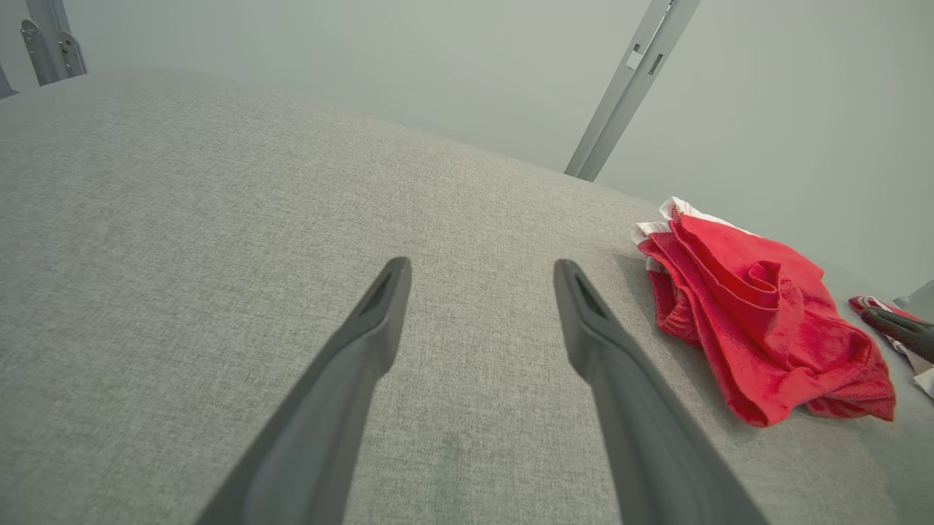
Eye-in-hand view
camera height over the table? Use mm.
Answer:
164 mm.
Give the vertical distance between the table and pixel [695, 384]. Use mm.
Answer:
0 mm.
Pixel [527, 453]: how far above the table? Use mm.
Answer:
0 mm.
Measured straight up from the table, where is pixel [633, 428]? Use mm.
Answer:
109 mm.
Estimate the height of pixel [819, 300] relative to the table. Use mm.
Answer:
46 mm.
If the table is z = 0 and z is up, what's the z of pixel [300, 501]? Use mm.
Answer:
96 mm.
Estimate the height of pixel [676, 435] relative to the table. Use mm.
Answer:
114 mm.
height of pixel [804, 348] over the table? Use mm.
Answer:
34 mm.
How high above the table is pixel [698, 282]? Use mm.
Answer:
43 mm.
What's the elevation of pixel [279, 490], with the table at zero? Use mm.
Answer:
97 mm.
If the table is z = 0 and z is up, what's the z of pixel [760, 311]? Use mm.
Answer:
55 mm.
